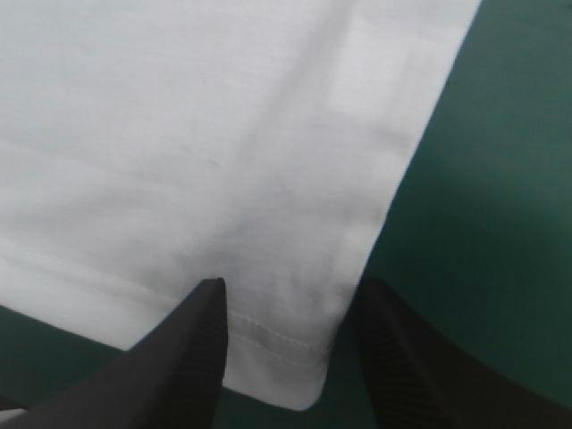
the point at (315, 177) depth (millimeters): 108
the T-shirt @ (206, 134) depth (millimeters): 110
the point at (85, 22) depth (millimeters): 106
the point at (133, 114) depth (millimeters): 112
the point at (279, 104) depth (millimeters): 104
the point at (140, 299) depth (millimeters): 130
